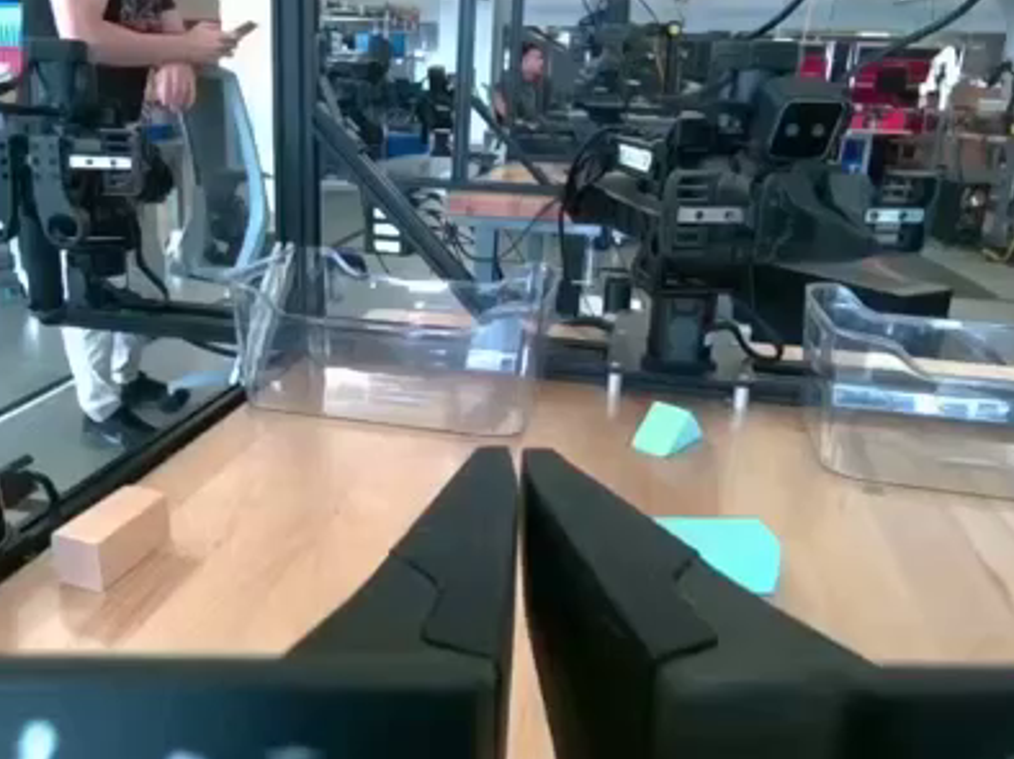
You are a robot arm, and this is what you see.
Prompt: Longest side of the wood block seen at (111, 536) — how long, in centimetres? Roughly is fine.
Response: 7 cm

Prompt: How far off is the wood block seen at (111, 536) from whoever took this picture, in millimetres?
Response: 447 mm

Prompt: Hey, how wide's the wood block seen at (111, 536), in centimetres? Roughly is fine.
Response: 4 cm

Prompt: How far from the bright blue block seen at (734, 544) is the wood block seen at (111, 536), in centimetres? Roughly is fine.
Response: 34 cm

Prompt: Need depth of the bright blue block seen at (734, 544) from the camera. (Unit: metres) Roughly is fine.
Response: 0.45 m

